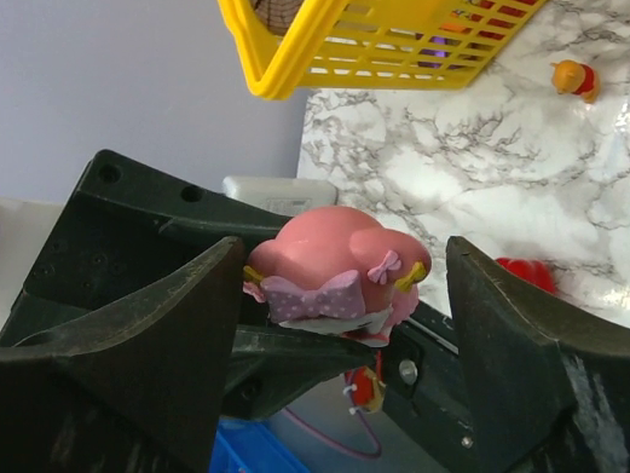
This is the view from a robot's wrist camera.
Camera-to-pink toy range? Answer in millimetres.
Answer: 133 millimetres
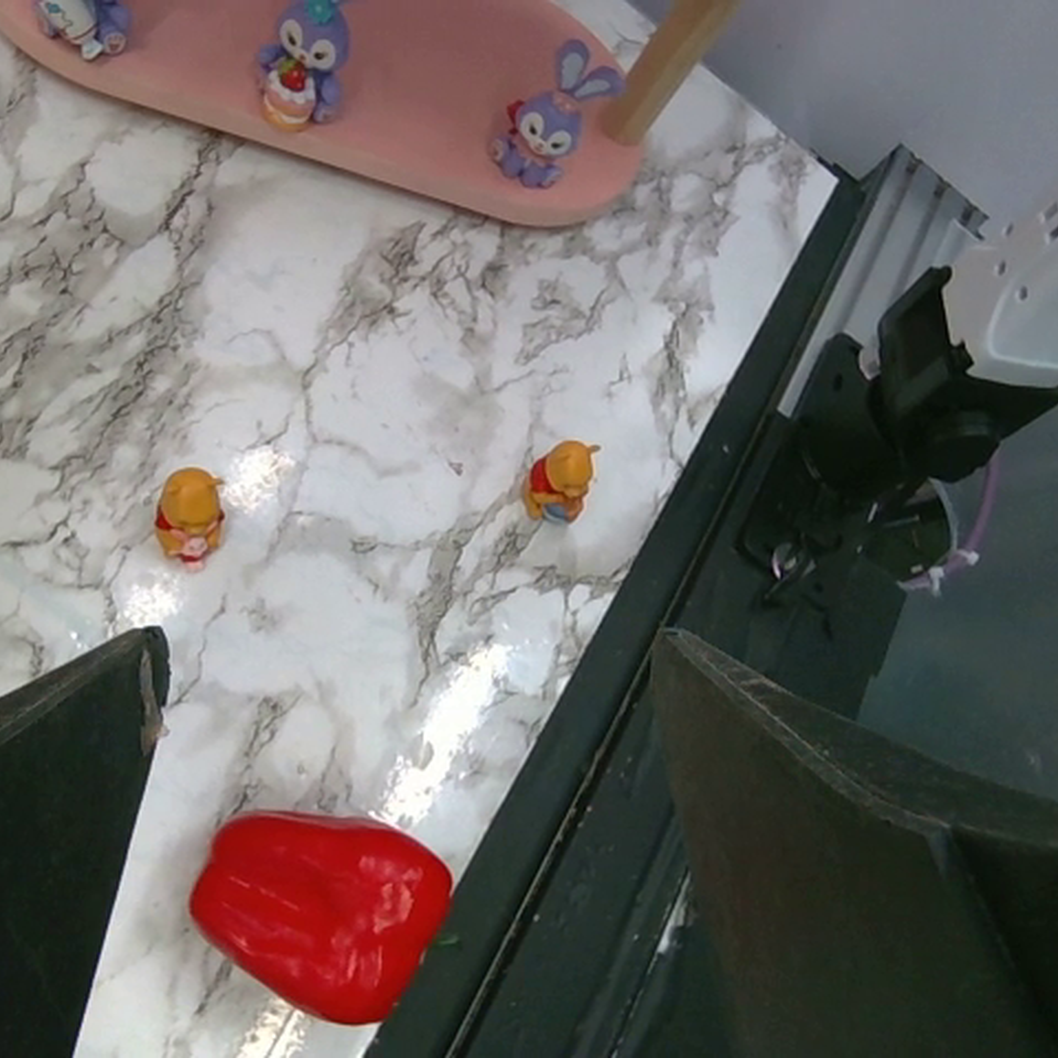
Camera-to-glossy red plastic pepper range? Answer in millimetres.
Answer: 307 millimetres
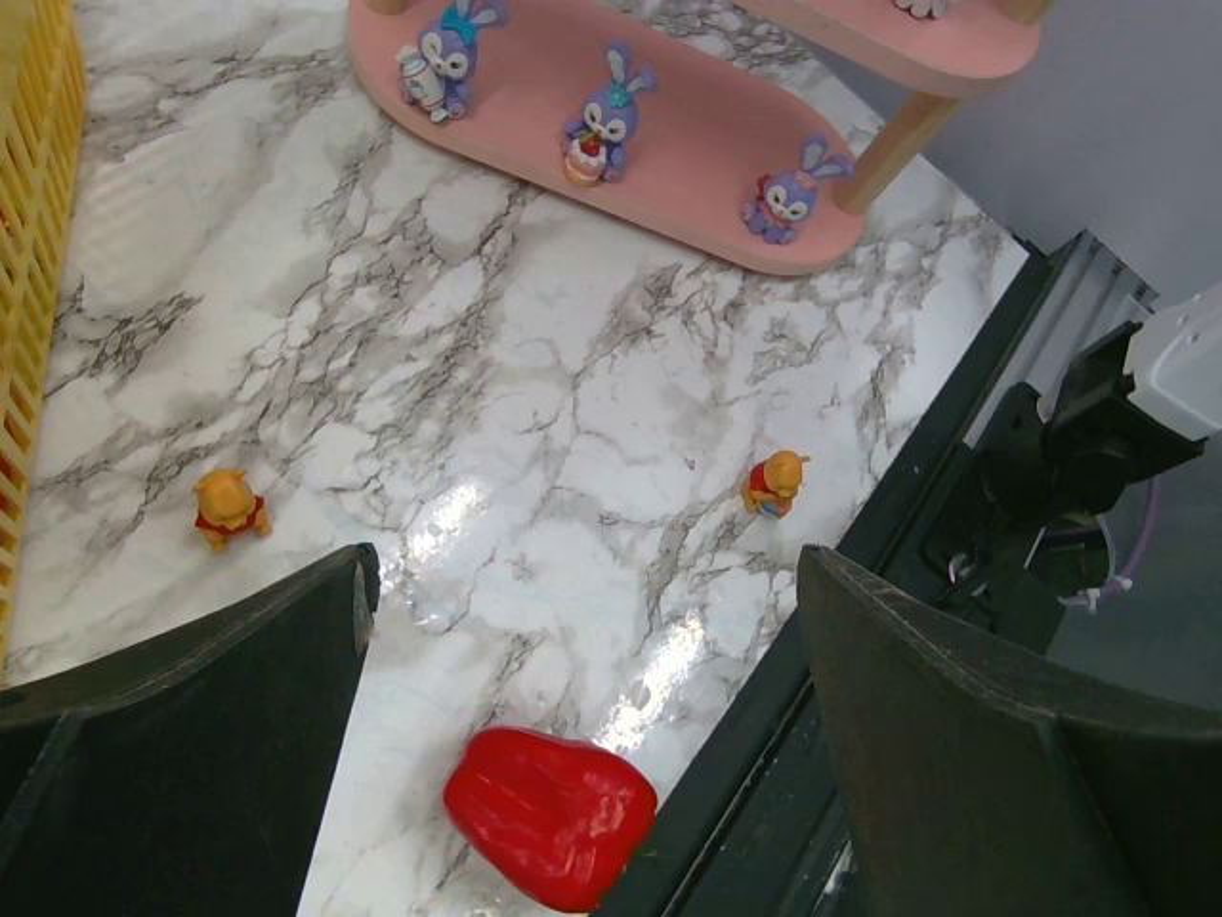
Camera-to-shiny red pepper at (554,810) range? Answer in millimetres.
Answer: 324 millimetres
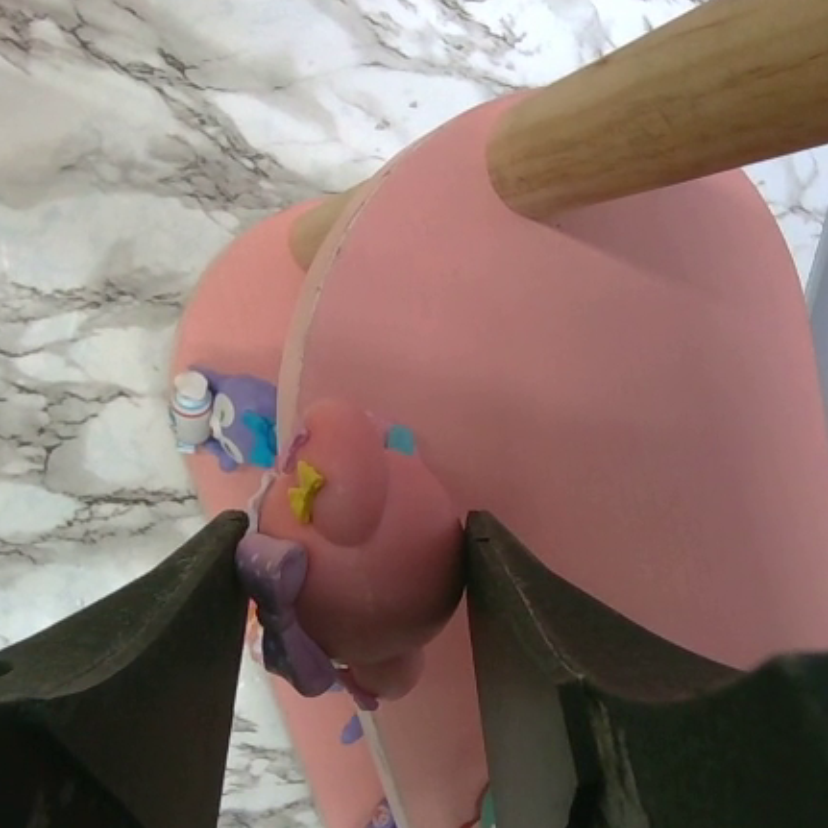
Camera-to-pink figurine range? Answer in millimetres.
Answer: 137 millimetres
